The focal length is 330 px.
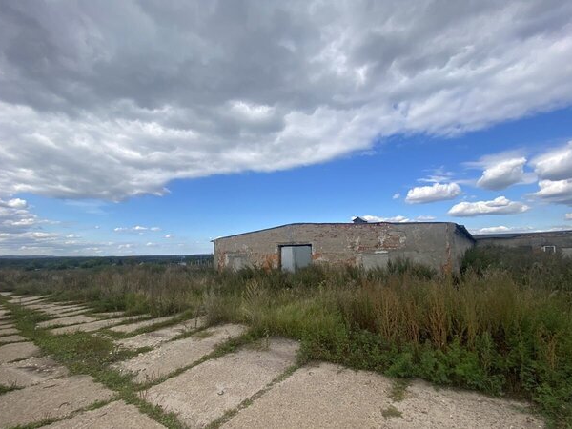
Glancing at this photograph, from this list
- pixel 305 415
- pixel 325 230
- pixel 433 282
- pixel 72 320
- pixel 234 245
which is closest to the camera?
pixel 305 415

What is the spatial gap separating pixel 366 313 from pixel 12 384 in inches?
192

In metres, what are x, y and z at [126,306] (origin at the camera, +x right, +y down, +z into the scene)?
(-4.69, 2.72, 9.85)

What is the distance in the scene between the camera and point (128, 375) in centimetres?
450

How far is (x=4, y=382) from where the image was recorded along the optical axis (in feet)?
14.6

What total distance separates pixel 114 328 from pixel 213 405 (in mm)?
4953

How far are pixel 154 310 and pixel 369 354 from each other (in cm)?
620

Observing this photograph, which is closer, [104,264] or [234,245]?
[234,245]

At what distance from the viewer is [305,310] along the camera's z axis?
19.6 ft

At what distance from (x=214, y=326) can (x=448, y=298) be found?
4.42m

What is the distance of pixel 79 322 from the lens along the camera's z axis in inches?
328

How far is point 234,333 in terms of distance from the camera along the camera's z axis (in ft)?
19.9

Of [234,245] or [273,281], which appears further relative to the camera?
[234,245]

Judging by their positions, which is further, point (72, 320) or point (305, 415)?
point (72, 320)

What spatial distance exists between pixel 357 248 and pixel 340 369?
1061 centimetres

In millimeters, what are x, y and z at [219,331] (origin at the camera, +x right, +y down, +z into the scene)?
(-1255, 2229, 6328)

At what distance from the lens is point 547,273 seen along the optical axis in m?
8.33

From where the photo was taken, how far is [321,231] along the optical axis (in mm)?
15144

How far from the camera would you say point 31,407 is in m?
3.66

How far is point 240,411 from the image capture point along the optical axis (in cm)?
335

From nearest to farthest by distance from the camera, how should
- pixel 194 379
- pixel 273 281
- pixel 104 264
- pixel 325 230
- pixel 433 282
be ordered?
pixel 194 379, pixel 433 282, pixel 273 281, pixel 325 230, pixel 104 264

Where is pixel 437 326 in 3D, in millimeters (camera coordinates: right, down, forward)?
(1985, 1478, 4322)

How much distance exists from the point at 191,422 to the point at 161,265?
1073 inches
